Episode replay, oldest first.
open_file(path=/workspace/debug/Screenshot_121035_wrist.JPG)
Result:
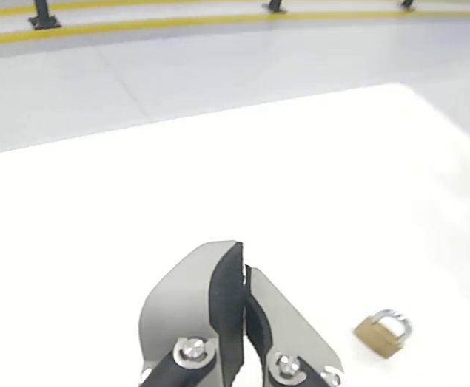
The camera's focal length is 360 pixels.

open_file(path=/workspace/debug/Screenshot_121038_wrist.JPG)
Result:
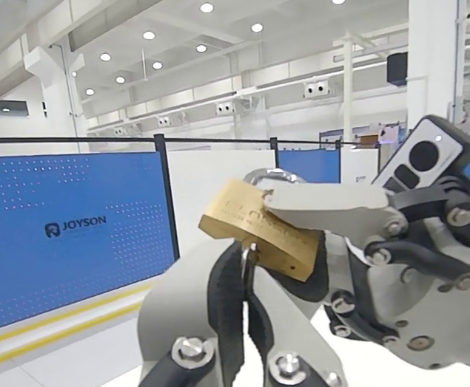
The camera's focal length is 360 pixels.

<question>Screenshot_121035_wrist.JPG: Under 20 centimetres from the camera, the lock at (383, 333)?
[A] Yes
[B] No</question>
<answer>[B] No</answer>
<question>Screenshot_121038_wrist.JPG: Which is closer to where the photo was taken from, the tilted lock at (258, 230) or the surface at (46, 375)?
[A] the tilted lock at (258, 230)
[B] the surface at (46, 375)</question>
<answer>[A] the tilted lock at (258, 230)</answer>
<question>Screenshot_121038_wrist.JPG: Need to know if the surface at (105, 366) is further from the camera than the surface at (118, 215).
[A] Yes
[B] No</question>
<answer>[B] No</answer>
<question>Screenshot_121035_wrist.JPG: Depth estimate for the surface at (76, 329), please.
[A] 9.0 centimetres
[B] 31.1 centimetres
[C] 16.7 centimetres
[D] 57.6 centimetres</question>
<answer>[B] 31.1 centimetres</answer>
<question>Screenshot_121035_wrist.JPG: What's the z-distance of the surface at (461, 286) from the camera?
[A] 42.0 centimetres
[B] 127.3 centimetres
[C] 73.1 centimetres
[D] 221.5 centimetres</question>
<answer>[A] 42.0 centimetres</answer>
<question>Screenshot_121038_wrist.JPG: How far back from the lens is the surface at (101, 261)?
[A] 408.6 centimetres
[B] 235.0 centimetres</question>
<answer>[B] 235.0 centimetres</answer>
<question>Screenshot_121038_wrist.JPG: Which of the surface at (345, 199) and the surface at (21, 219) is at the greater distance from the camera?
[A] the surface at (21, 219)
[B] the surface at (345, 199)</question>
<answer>[A] the surface at (21, 219)</answer>
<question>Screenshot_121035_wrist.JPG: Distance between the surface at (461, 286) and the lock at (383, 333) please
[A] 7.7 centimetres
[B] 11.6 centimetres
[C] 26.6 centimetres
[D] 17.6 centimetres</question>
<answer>[D] 17.6 centimetres</answer>
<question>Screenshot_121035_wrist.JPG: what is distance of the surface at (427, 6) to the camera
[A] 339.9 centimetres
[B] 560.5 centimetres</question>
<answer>[A] 339.9 centimetres</answer>
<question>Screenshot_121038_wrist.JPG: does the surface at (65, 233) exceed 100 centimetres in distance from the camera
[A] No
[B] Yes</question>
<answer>[B] Yes</answer>
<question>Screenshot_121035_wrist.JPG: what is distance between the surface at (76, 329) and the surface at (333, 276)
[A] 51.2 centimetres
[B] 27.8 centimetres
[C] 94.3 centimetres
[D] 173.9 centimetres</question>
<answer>[B] 27.8 centimetres</answer>
